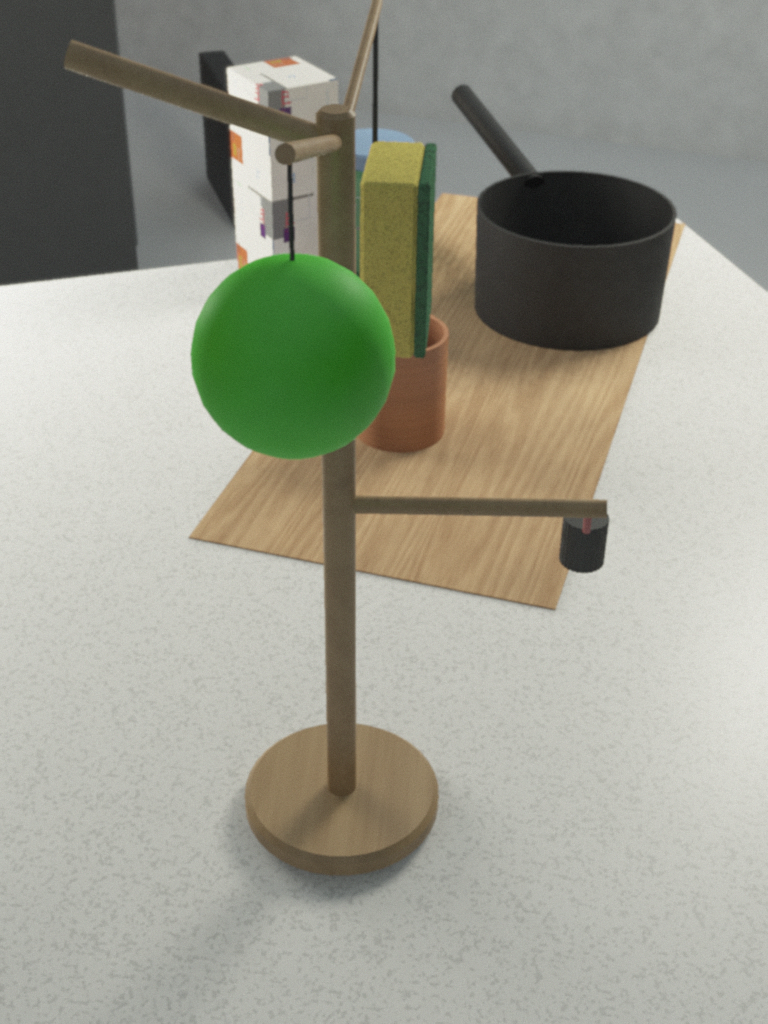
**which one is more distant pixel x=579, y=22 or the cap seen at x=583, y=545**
pixel x=579, y=22

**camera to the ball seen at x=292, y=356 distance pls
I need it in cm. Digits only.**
42.1

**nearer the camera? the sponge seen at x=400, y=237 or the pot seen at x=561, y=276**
sponge

